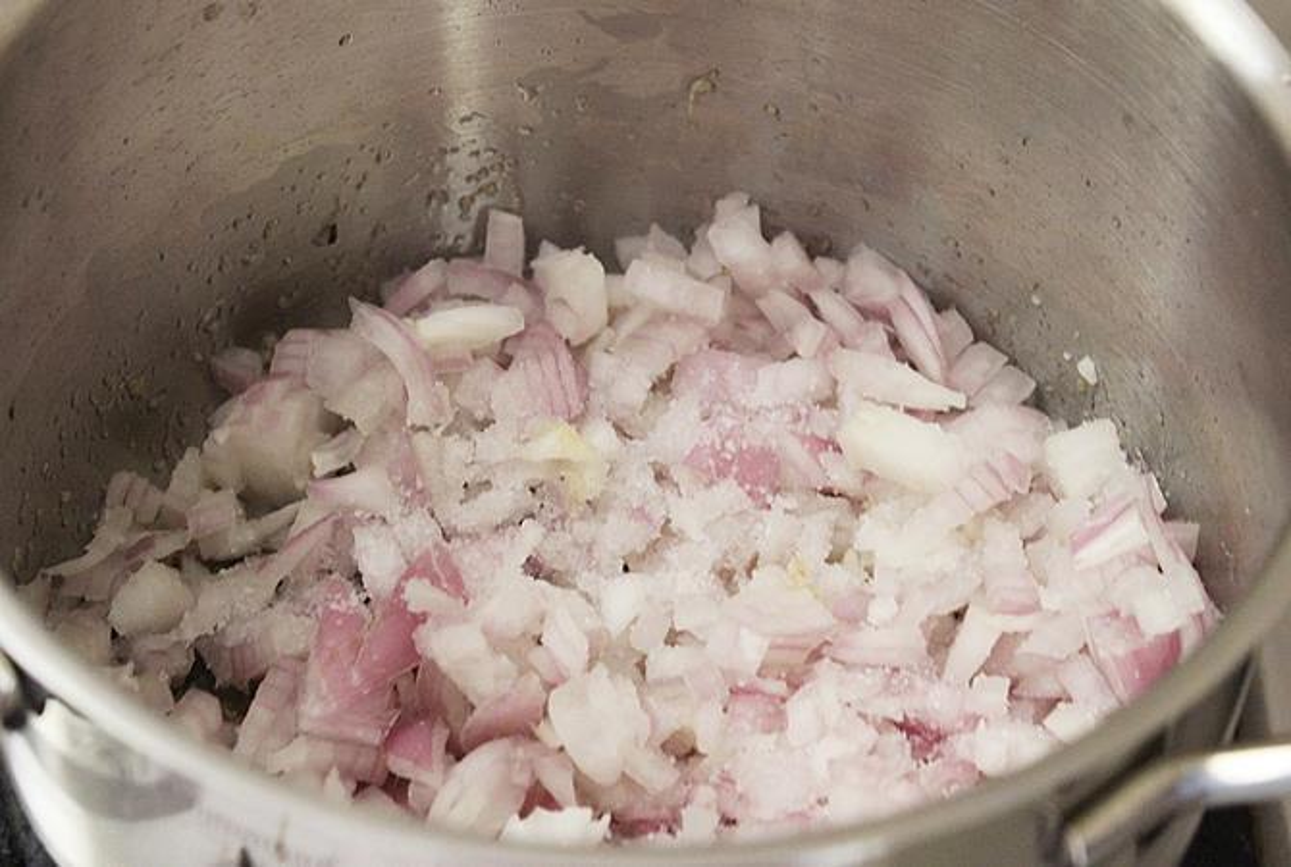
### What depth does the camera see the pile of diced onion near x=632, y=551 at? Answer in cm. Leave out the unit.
37.1

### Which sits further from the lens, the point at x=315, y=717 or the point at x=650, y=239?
point at x=650, y=239

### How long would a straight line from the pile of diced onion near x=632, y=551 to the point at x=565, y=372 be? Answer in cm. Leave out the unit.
3.1

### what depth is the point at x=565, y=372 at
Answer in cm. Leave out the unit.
38.7

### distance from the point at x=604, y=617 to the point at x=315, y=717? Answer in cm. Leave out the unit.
4.2

